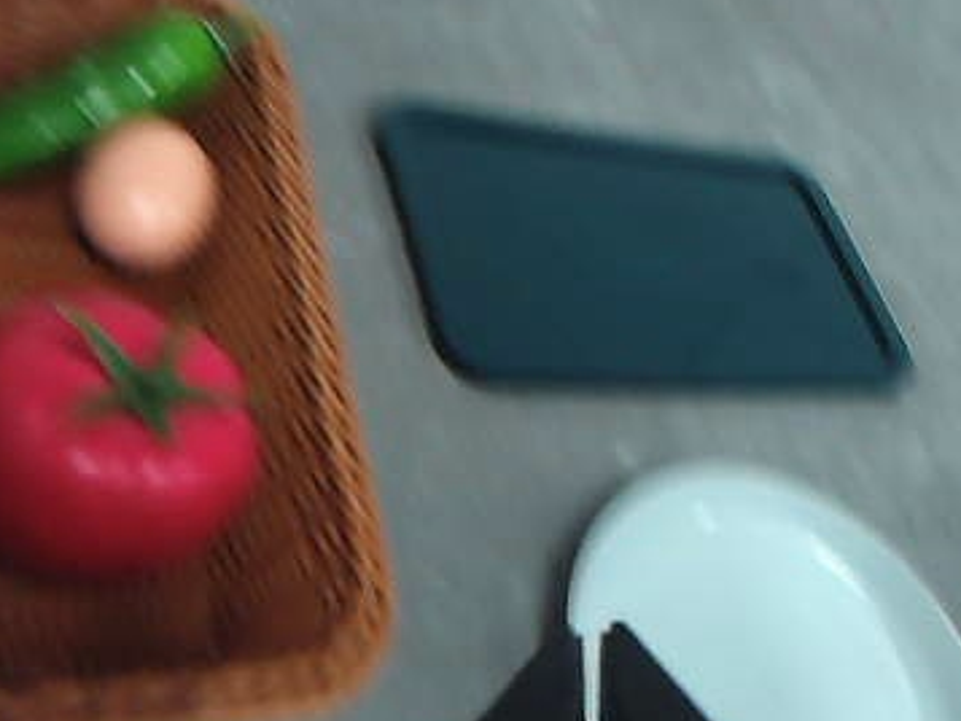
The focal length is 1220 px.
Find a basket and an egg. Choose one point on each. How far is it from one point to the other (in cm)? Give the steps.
Basket: at (318, 396), depth ≈ 37.1 cm
Egg: at (146, 192), depth ≈ 40.8 cm
Difference across the image ≈ 9.4 cm
Depth difference = 40.8 − 37.1 = 3.7 cm
Straight-line distance = √(difference across the image² + depth difference²) = √(9.4² + 3.7²) = 10.1 cm
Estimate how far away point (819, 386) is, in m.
0.590
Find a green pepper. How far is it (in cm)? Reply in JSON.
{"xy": [22, 122], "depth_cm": 41.2}
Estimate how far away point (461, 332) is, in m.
0.497
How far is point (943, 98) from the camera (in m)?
0.864
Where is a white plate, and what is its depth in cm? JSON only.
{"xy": [816, 673], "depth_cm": 48.0}
